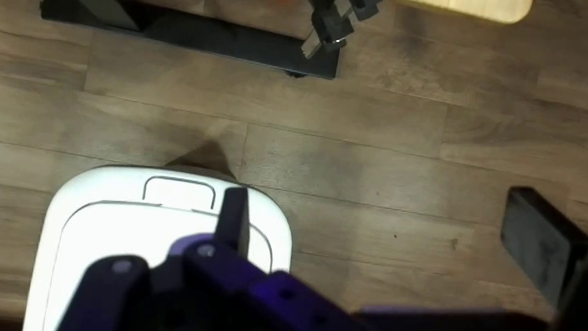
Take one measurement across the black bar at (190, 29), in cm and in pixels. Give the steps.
Physical span ≈ 7.6 cm
Edge pixels: (186, 48), (194, 15)
Span in pixels = sqrt((194 - 186)^2 + (48 - 15)^2) = 34 px
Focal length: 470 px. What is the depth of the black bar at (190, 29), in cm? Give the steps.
Depth = focal length * physical span / span in pixels = 470 * 7.6 / 34 = 105.1 cm
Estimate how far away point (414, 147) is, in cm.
125.2
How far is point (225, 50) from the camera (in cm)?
109.5
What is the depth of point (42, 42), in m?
1.116
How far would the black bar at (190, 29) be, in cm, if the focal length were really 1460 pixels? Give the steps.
Depth = focal length * physical span / span in pixels = 1460 * 7.6 / 34 = 326.4 cm
